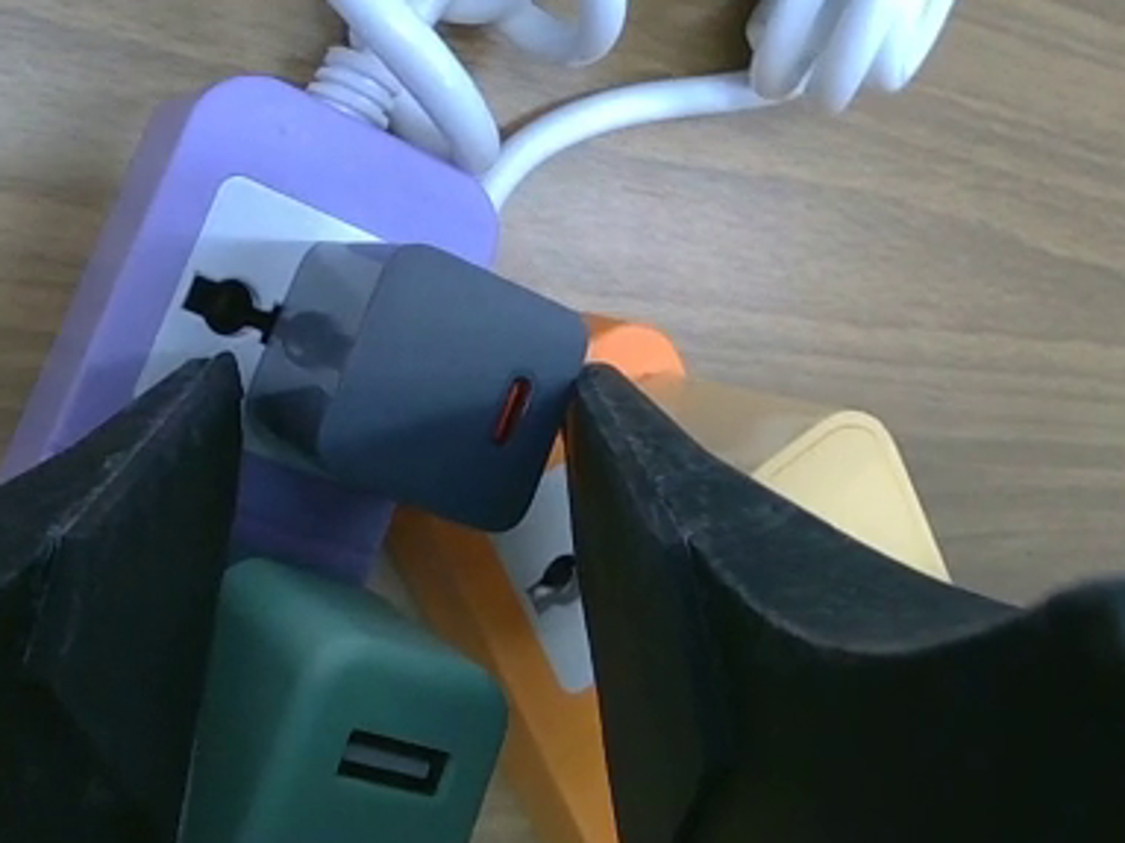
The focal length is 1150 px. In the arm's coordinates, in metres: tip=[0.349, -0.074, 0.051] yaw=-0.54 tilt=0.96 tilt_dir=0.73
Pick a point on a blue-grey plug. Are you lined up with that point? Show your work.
Blue-grey plug: at (415, 383)
Spot straight below the gripper: (401, 382)
Gap right in the image ≈ -0.005 m
Gap up in the image ≈ 0.001 m
Image right, in the arm's axes = (cos(yaw), sin(yaw)) = (cos(-0.54), sin(-0.54)) = (0.858, -0.514)
Image up, in the arm's axes = (-sin(yaw), cos(yaw)) = (0.514, 0.858)
Move = gap right · image right + gap up · image up = -0.005 · (0.858, -0.514) + 0.001 · (0.514, 0.858) = (-0.004, 0.003) m
New position = tip + move = (0.349, -0.074) + (-0.004, 0.003) = (0.345, -0.071) m
Distance to move = √((-0.004)² + 0.003²) = 0.005 m
Lined up (within 0.02 m)? 0.005 < 0.02, so yes
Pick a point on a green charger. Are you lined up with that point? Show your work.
Green charger: at (336, 773)
Spot straight below the gripper: (401, 382)
Gap right in the image ≈ -0.020 m
Gap up in the image ≈ -0.034 m
Image right, in the arm's axes = (cos(yaw), sin(yaw)) = (cos(-0.54), sin(-0.54)) = (0.858, -0.514)
Image up, in the arm's axes = (-sin(yaw), cos(yaw)) = (0.514, 0.858)
Move = gap right · image right + gap up · image up = -0.020 · (0.858, -0.514) + (-0.034) · (0.514, 0.858) = (-0.035, -0.019) m
New position = tip + move = (0.349, -0.074) + (-0.035, -0.019) = (0.314, -0.093) m
Distance to move = √((-0.035)² + (-0.019)²) = 0.040 m
Lined up (within 0.02 m)? 0.040 ≥ 0.02, so no
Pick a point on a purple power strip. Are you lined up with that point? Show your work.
Purple power strip: at (151, 309)
Spot straight below the gripper: (401, 382)
Gap right in the image ≈ -0.031 m
Gap up in the image ≈ 0.009 m
Image right, in the arm's axes = (cos(yaw), sin(yaw)) = (cos(-0.54), sin(-0.54)) = (0.858, -0.514)
Image up, in the arm's axes = (-sin(yaw), cos(yaw)) = (0.514, 0.858)
Move = gap right · image right + gap up · image up = -0.031 · (0.858, -0.514) + 0.009 · (0.514, 0.858) = (-0.022, 0.024) m
New position = tip + move = (0.349, -0.074) + (-0.022, 0.024) = (0.327, -0.050) m
Distance to move = √((-0.022)² + 0.024²) = 0.033 m
Lined up (within 0.02 m)? 0.033 ≥ 0.02, so no
